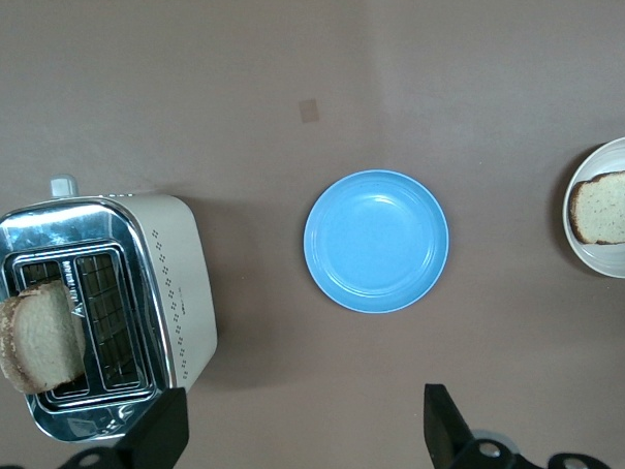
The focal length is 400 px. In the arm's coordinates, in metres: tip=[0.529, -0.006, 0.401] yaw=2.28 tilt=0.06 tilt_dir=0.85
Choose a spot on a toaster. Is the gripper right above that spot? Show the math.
Toaster: at (125, 251)
Going straight down, the gripper lands at: (324, 245)
Offset right in the image ~ -0.188 m
Offset up in the image ~ 0.025 m
Image right, in the arm's axes = (cos(yaw), sin(yaw)) = (cos(2.28), sin(2.28)) = (-0.651, 0.759)
Image up, in the arm's axes = (-sin(yaw), cos(yaw)) = (-0.759, -0.651)
Move = offset right * image right + offset up * image up = -0.188 * (-0.651, 0.759) + 0.025 * (-0.759, -0.651) = (0.103, -0.159) m
Goal = tip + move = (0.529, -0.006) + (0.103, -0.159) = (0.632, -0.165) m
Distance to move = sqrt(0.103**2 + (-0.159)**2) = 0.189 m
Lined up (within 0.02 m)? 0.189 >= 0.02, so no
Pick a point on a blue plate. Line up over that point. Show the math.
Blue plate: at (375, 238)
Going straight down, the gripper lands at: (324, 245)
Offset right in the image ~ 0.072 m
Offset up in the image ~ 0.008 m
Image right, in the arm's axes = (cos(yaw), sin(yaw)) = (cos(2.28), sin(2.28)) = (-0.651, 0.759)
Image up, in the arm's axes = (-sin(yaw), cos(yaw)) = (-0.759, -0.651)
Move = offset right * image right + offset up * image up = 0.072 * (-0.651, 0.759) + 0.008 * (-0.759, -0.651) = (-0.053, 0.049) m
Goal = tip + move = (0.529, -0.006) + (-0.053, 0.049) = (0.476, 0.043) m
Distance to move = sqrt((-0.053)**2 + 0.049**2) = 0.072 m
Lined up before the move (within 0.02 m)? 0.072 >= 0.02, so no
